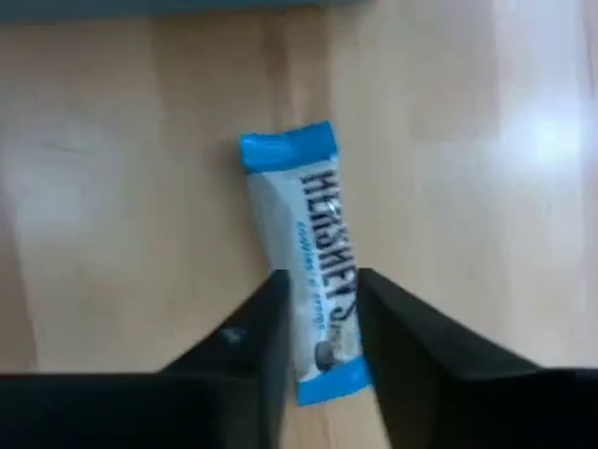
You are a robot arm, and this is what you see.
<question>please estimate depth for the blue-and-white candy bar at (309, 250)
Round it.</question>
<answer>Around 13 centimetres.</answer>
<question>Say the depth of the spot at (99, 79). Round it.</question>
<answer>Around 12 centimetres.</answer>
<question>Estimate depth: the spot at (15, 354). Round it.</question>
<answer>Around 12 centimetres.</answer>
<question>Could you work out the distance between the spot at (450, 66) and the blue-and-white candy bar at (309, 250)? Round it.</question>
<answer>Around 9 centimetres.</answer>
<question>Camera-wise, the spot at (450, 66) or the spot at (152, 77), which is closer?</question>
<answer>The spot at (152, 77).</answer>
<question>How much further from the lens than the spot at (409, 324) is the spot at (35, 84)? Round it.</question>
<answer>Around 4 centimetres.</answer>
